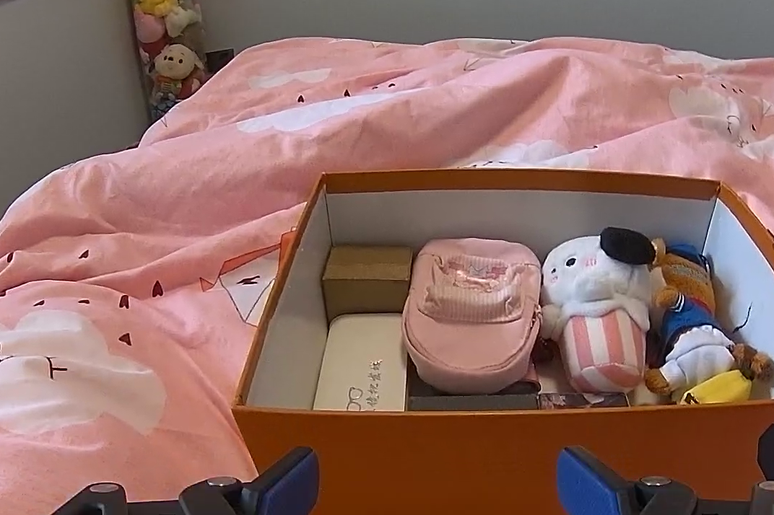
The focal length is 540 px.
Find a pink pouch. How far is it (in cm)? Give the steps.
Pixel: (474, 293)
Edge pixels: (403, 316), (539, 316)
Size in the image = 539 − 403 = 136 px
True size ≈ 8.5 cm
Depth = focal length × true size ÷ size in the image = 540 × 8.5 ÷ 136 = 33.8 cm
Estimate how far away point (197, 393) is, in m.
0.322
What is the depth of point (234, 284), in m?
0.420
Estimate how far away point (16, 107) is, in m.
1.078
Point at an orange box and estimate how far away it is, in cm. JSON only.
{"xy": [445, 482], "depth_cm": 22.4}
